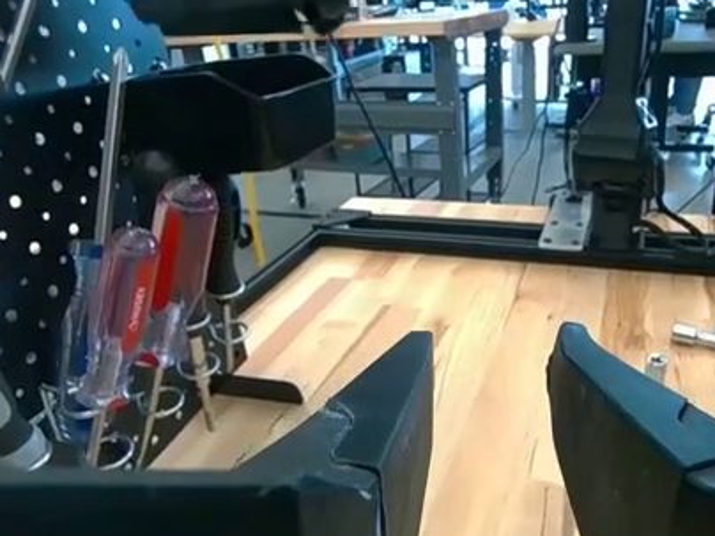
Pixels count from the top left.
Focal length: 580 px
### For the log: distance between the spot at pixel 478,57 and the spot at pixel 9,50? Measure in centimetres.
248.2

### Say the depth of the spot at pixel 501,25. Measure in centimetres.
236.1

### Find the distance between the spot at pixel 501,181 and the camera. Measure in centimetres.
272.1

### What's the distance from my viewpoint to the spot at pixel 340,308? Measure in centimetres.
60.5

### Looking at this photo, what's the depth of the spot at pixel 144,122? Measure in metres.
0.325

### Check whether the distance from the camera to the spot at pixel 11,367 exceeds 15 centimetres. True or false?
True

